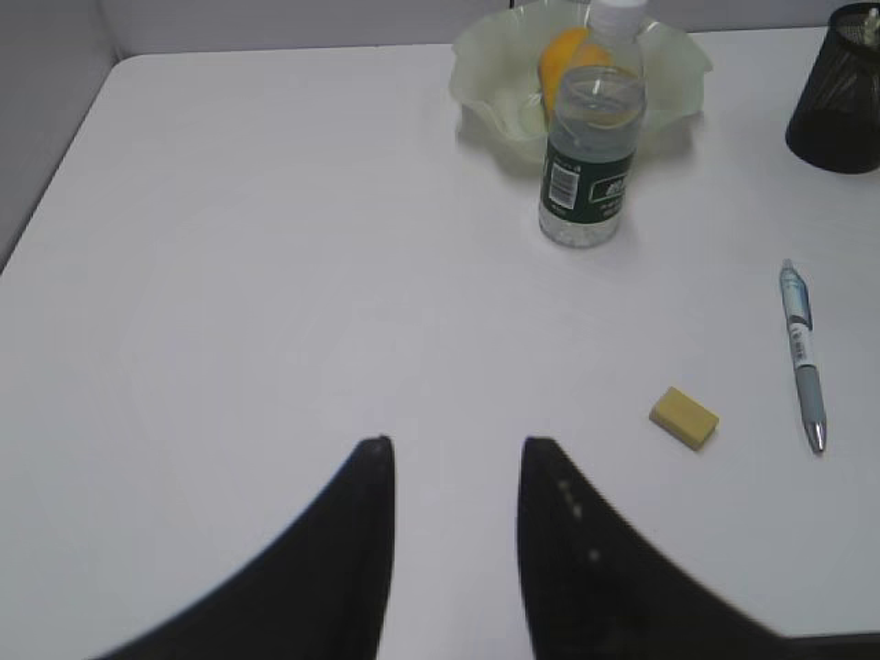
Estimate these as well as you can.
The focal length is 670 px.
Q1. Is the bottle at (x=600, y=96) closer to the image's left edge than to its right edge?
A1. No

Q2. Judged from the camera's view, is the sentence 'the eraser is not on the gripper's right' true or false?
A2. False

